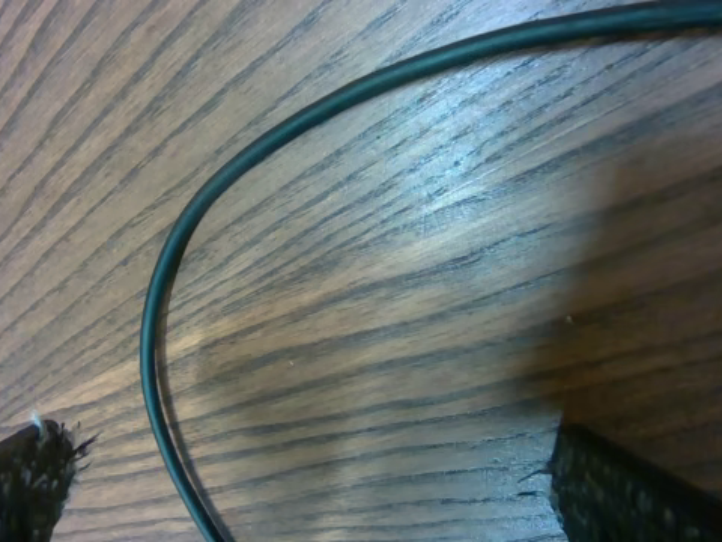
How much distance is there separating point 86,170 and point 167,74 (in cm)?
3.9

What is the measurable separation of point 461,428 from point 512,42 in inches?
3.03

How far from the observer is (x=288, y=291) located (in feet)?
0.379

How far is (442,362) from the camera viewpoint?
0.347ft

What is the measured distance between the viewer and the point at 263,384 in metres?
0.124

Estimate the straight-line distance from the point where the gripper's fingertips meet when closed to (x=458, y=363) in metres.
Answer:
0.034

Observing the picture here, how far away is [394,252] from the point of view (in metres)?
0.104

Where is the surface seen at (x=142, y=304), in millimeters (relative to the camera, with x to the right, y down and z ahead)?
(-62, 10, 133)

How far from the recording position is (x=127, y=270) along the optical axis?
13.2 centimetres

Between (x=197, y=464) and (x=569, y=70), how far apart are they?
0.438 ft

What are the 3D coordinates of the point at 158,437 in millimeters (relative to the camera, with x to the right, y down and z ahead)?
(-59, 49, 138)

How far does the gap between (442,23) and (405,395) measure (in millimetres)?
76

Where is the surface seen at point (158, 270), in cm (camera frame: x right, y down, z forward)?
(-5.4, 0.0, 12.5)

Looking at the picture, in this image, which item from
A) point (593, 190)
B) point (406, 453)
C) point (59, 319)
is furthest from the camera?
point (59, 319)

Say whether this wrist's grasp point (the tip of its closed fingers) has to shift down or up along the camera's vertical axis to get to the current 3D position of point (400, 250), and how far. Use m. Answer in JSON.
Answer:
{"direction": "up", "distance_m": 0.039}

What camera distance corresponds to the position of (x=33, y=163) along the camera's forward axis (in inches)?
5.38

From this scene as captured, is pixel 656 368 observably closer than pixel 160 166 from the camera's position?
Yes

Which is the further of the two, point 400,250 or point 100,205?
point 100,205

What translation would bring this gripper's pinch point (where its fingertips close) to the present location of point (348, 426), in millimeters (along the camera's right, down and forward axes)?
(5, 3, 23)

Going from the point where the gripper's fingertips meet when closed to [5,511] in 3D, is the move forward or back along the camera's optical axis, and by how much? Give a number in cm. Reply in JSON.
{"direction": "back", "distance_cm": 2.3}

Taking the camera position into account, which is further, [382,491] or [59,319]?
[59,319]

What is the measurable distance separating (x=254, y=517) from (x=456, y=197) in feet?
0.338

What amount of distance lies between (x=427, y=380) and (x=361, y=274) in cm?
2.7

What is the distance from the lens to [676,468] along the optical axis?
95 mm

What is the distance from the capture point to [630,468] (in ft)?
0.255

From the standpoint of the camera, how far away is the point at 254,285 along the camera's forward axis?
0.118 m

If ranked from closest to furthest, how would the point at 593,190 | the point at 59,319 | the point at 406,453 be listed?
1. the point at 593,190
2. the point at 406,453
3. the point at 59,319
